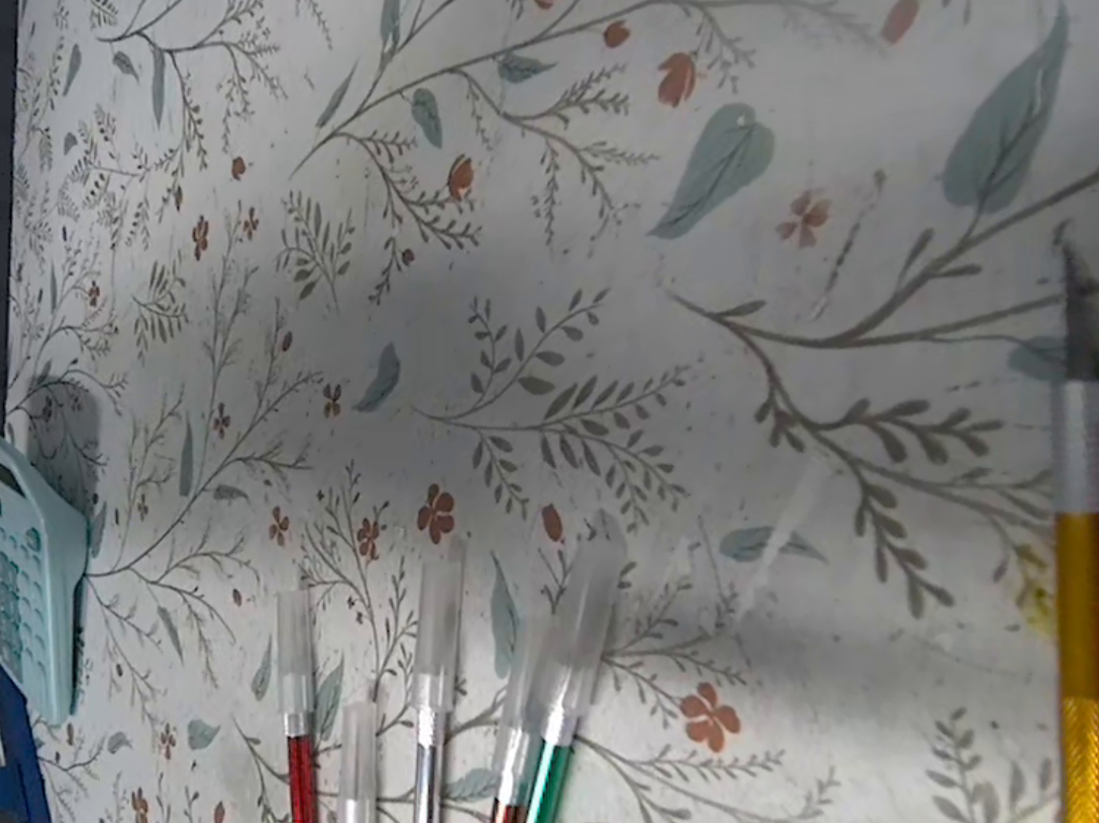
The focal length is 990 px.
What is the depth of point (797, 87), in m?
0.206
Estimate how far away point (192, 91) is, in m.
0.441
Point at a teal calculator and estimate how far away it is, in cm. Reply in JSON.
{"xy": [33, 524], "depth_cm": 52.7}
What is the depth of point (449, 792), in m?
0.289
